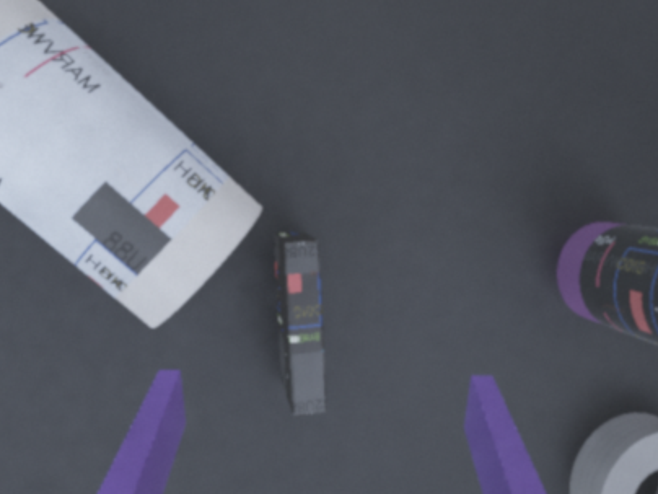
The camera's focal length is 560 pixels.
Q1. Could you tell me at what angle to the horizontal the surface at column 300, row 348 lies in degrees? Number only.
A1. 2

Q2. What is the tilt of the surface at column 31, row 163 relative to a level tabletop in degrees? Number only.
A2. 17

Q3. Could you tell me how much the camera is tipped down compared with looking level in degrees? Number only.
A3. 76

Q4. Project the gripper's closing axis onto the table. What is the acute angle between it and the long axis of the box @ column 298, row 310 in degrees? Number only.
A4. 86

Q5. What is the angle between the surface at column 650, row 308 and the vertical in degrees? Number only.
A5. 0

